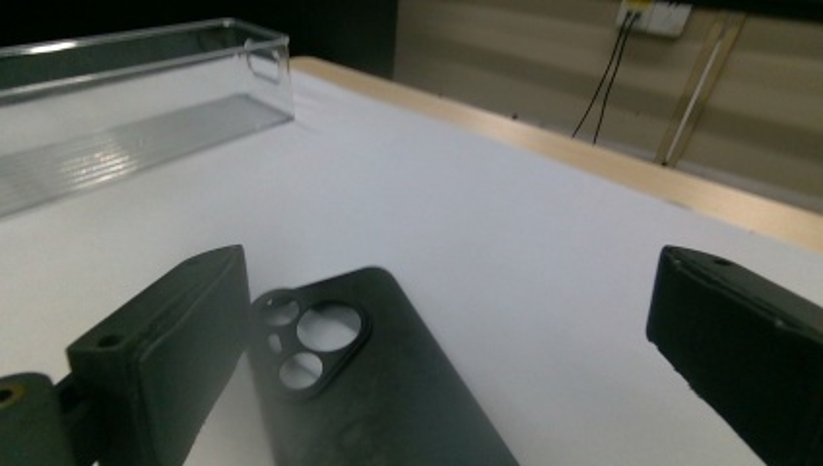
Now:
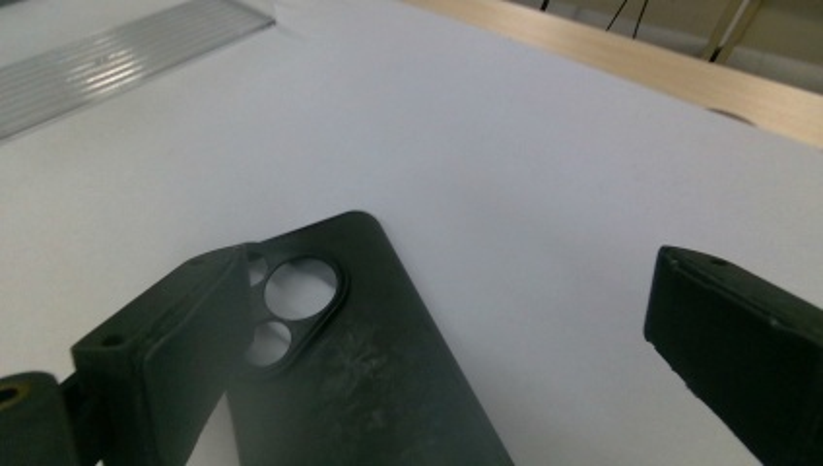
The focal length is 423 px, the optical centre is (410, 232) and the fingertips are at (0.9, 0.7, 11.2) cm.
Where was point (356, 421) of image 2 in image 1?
[382, 434]
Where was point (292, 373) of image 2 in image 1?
[324, 395]
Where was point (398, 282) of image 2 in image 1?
[414, 323]
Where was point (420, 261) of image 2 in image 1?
[430, 310]
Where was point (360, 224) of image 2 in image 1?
[377, 277]
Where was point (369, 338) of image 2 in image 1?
[390, 367]
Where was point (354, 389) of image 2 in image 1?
[380, 408]
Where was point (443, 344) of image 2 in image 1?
[456, 372]
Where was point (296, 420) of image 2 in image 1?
[329, 434]
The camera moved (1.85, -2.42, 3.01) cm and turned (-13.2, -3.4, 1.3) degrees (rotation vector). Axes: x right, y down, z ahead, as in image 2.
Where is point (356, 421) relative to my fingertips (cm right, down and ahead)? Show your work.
Match in image 1: (382, 434)
Lens distortion: small
Corrected for the turn = (382, 434) rotated by (13.2, 3.4, -1.3) degrees = (412, 324)
Disparity in y = 324 - 421 = -97 px
Pixels from centre = 324 - 232 = 92 px
Depth = (focal length * move down - pixels from centre * move ahead) / disparity = (423 * (-2.42) - 92 * 3.01) / (-97) = (-1023.66 - 276.92) / (-97) = -1300.58 / (-97) = 13.4 cm
Right of the camera = (x - centre x) * depth / focal length = (356 - 410) * 13.4 / 423 = -1.7 cm
Down from the camera = (y - centre y) * depth / focal length = (421 - 232) * 13.4 / 423 = 6.0 cm
From the fingertips = (right, down, depth) - fingertips = (-1.7, 6.0, 13.4) - (0.9, 0.7, 11.2) = (-2.6, 5.3, 2.2) cm
Between the fingers? no
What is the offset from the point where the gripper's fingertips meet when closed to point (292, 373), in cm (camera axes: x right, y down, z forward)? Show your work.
Match in image 1: (324, 395)
Lens distortion: small
Corrected for the turn = (324, 395) rotated by (13.2, 3.4, -1.3) degrees = (357, 291)
Disparity in y = 291 - 373 = -82 px
Pixels from centre = 291 - 232 = 59 px
Depth = (focal length * move down - pixels from centre * move ahead) / disparity = (423 * (-2.42) - 59 * 3.01) / (-82) = (-1023.66 - 177.59) / (-82) = -1201.25 / (-82) = 14.6 cm
Right of the camera = (x - centre x) * depth / focal length = (292 - 410) * 14.6 / 423 = -4.1 cm
Down from the camera = (y - centre y) * depth / focal length = (373 - 232) * 14.6 / 423 = 4.9 cm
From the fingertips = (right, down, depth) - fingertips = (-4.1, 4.9, 14.6) - (0.9, 0.7, 11.2) = (-5.0, 4.2, 3.4) cm
Between the fingers? no
